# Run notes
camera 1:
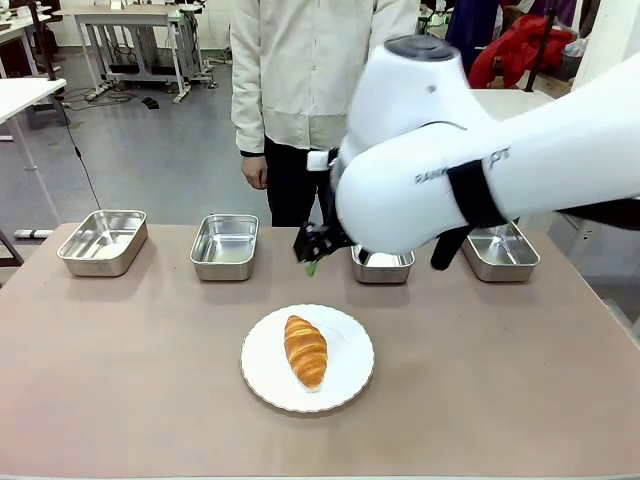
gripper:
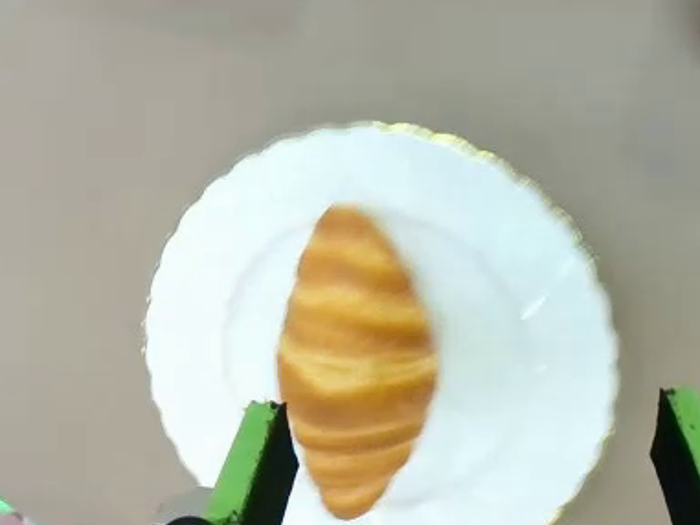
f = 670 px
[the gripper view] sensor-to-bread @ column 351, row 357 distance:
26.8 centimeters
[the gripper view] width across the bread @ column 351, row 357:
6.9 centimeters
